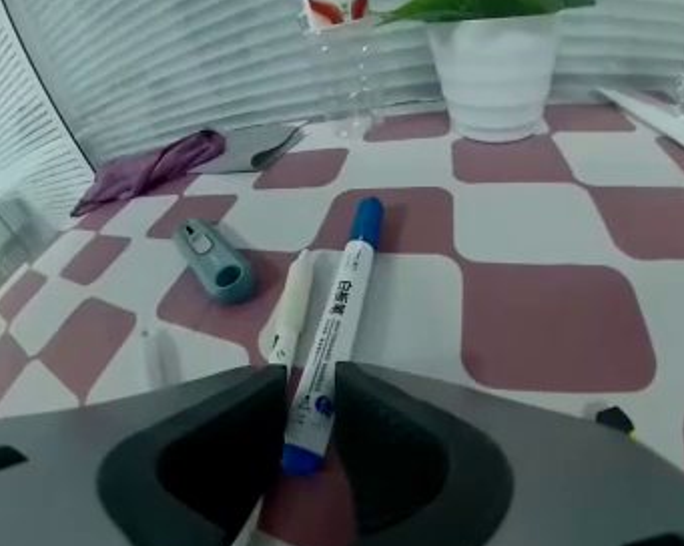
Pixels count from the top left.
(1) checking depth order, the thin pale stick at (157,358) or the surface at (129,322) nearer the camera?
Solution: The thin pale stick at (157,358)
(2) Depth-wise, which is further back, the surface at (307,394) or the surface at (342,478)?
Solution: The surface at (307,394)
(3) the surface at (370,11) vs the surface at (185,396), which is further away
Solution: The surface at (370,11)
